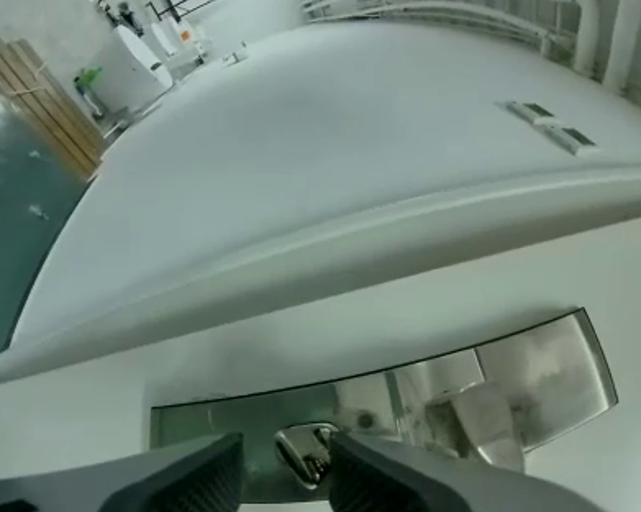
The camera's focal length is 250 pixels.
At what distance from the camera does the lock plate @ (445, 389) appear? Close to 0.120 meters.
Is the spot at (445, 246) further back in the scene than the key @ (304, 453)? Yes
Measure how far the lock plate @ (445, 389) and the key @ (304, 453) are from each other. The distance is about 0.089 meters.
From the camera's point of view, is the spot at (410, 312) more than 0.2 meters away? No
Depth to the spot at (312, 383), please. Estimated at 0.139 meters.
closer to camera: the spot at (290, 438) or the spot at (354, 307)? The spot at (290, 438) is nearer.
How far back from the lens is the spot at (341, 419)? Maybe 0.121 meters.
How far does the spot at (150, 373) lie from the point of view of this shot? Looks like 0.165 meters.
